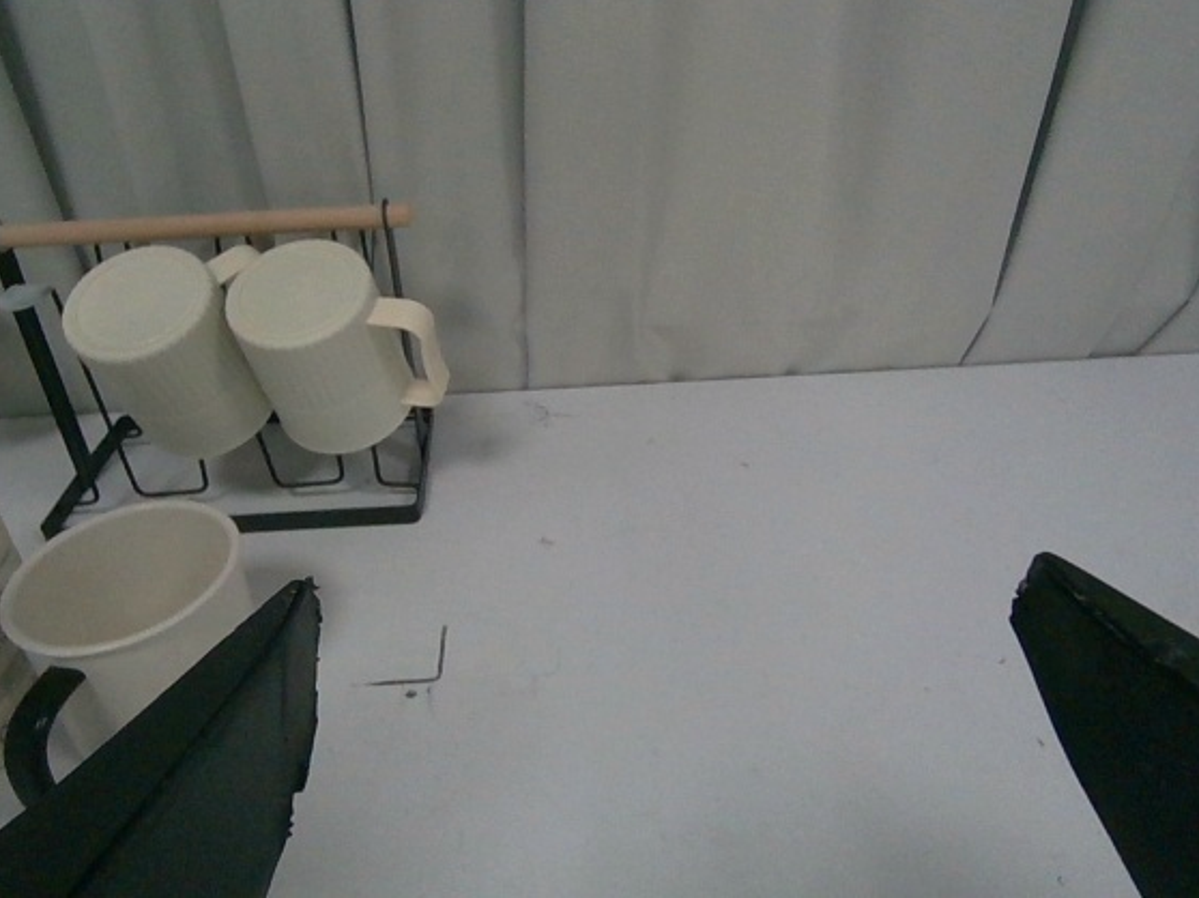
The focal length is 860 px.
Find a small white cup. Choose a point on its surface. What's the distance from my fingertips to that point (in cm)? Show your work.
Where the fingertips would meet: pixel (631, 585), depth ~ 10.0 cm
Small white cup: pixel (145, 316), depth ~ 42.3 cm
Forward = object depth - fingertip depth = 42.3 - 10.0 = 32.3 cm
Right of the fingertips ~ -21.6 cm
Down from the fingertips ~ -6.0 cm
Total distance = sqrt(forward**2 + right**2 + down**2) = sqrt(32.3**2 + (-21.6)**2 + (-6.0)**2) = 39.3 cm
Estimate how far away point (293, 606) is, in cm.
9.1
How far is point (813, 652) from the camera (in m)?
0.443
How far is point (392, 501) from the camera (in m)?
0.543
